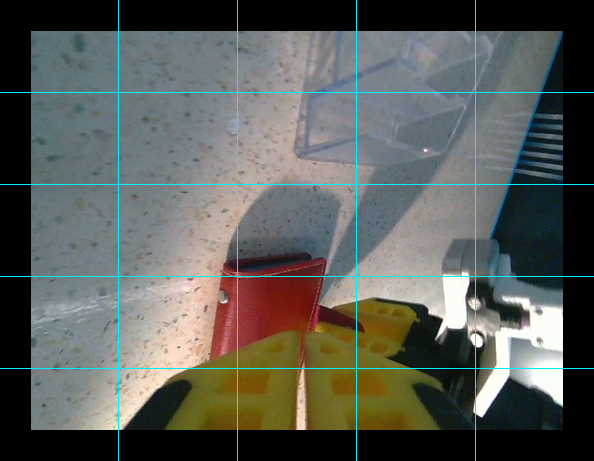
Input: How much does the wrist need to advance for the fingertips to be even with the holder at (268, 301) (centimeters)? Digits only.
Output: 7.5
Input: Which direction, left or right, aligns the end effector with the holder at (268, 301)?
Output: left
